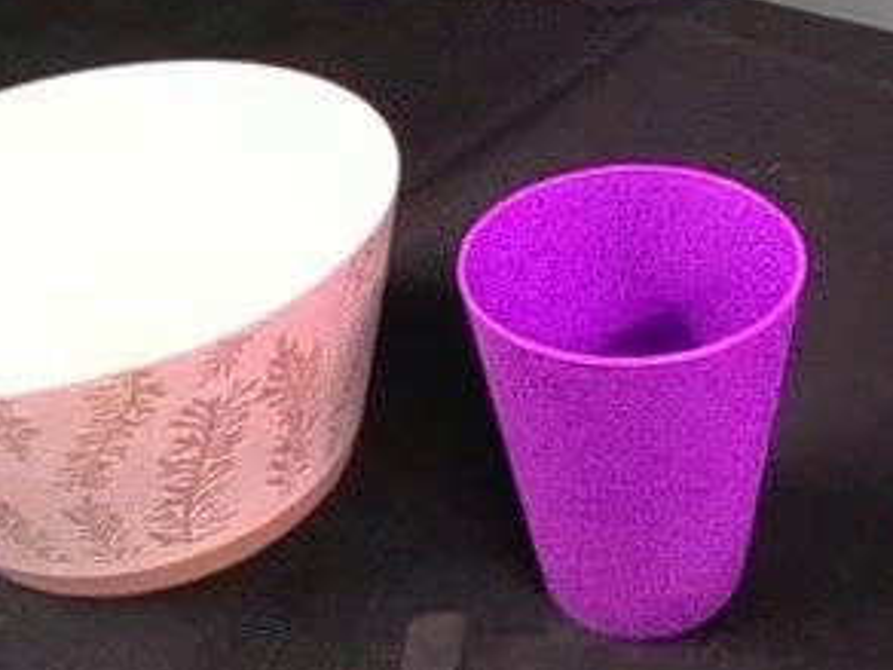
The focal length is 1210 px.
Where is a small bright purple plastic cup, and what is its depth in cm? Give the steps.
Location: (628, 292)
Opposite edges: (604, 169), (727, 602)
Span in the image = sqrt((727 - 604)^2 + (602 - 169)^2) = 450 px
True span ≈ 9.2 cm
Depth = focal length * true span / span in the image = 1210 * 9.2 / 450 = 24.7 cm
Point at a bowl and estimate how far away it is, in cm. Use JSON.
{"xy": [77, 301], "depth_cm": 31.0}
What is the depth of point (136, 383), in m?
0.206
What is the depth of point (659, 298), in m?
0.259
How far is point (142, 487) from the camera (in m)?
0.225
